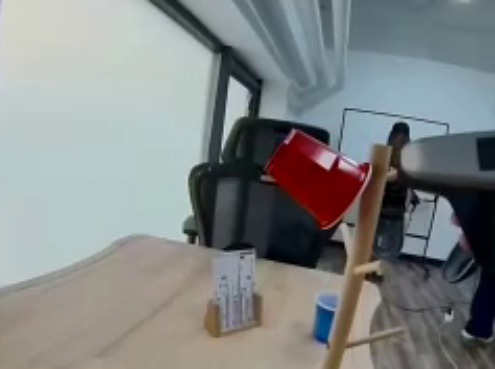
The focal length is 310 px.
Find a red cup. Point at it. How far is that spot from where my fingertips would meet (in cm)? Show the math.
Where the fingertips would meet: at (271, 365), depth ≈ 11.0 cm
Red cup: at (326, 180), depth ≈ 26.5 cm
Ahead = object depth - fingertip depth = 26.5 - 11.0 = 15.5 cm
Right of the fingertips ≈ 5.8 cm
Down from the fingertips ≈ -8.9 cm
Distance = sqrt(ahead^2 + right^2 + down^2) = sqrt(15.5^2 + 5.8^2 + (-8.9)^2) = 18.8 cm
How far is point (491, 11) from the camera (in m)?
2.786
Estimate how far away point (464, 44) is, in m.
2.973
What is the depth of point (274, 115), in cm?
295.2
